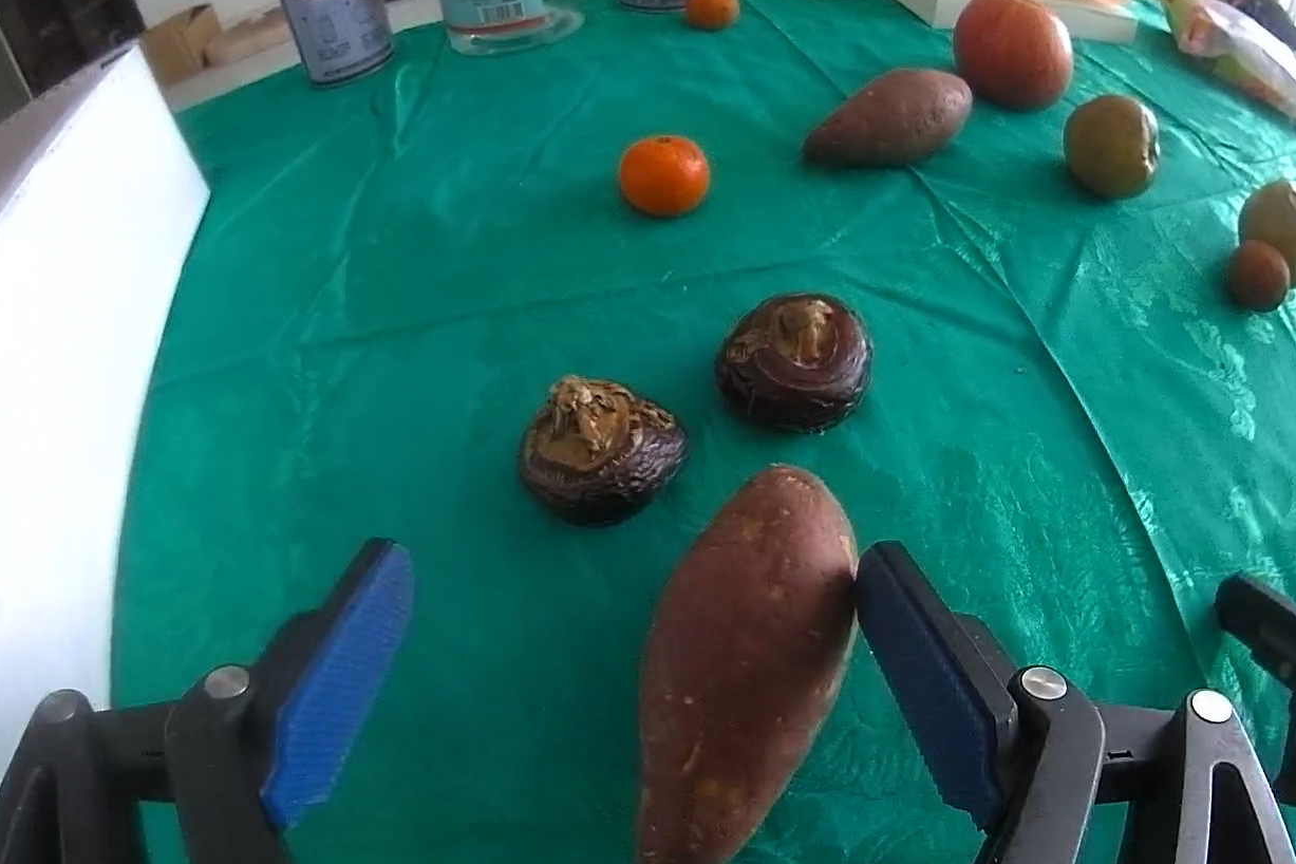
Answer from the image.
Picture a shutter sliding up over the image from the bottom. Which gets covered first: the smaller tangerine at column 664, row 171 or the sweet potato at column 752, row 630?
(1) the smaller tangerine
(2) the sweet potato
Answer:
2
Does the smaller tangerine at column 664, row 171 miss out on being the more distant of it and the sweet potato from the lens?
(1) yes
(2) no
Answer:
2
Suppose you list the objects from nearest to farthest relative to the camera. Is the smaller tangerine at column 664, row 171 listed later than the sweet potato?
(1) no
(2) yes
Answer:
2
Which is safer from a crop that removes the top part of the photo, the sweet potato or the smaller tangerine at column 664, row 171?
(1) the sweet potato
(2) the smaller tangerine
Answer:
1
